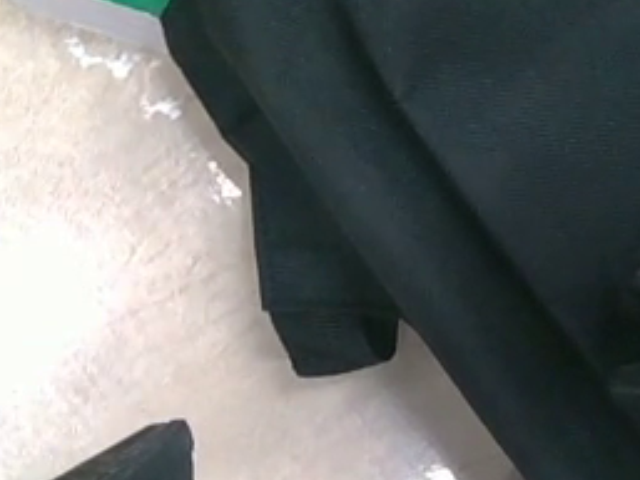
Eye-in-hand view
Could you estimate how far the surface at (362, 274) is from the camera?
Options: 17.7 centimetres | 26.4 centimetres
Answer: 26.4 centimetres
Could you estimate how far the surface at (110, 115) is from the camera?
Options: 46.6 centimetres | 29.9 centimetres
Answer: 29.9 centimetres
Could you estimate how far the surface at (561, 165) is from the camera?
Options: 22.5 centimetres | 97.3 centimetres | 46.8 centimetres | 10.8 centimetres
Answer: 22.5 centimetres
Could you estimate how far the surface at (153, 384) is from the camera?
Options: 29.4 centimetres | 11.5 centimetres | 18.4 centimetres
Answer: 29.4 centimetres
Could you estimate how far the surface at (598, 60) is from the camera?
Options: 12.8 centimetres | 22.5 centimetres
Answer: 22.5 centimetres
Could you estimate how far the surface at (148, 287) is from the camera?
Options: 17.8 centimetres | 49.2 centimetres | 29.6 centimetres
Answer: 29.6 centimetres
